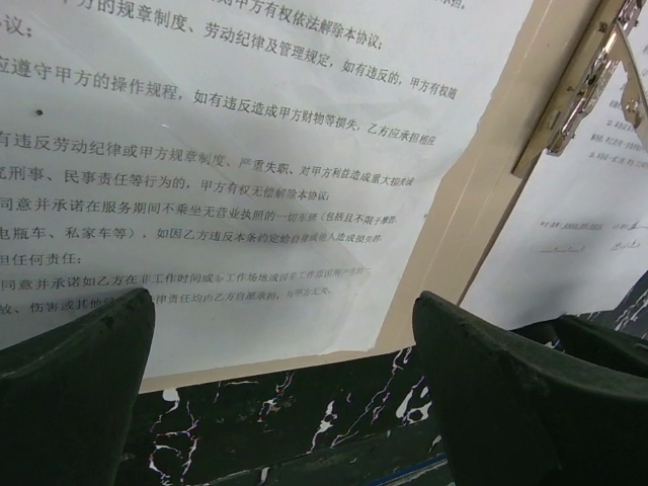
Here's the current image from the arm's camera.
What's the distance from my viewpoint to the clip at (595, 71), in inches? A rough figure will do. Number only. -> 8
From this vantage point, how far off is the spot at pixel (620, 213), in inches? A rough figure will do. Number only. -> 11
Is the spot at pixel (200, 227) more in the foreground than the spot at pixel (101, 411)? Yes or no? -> No
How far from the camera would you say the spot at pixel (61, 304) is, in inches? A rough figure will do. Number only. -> 5
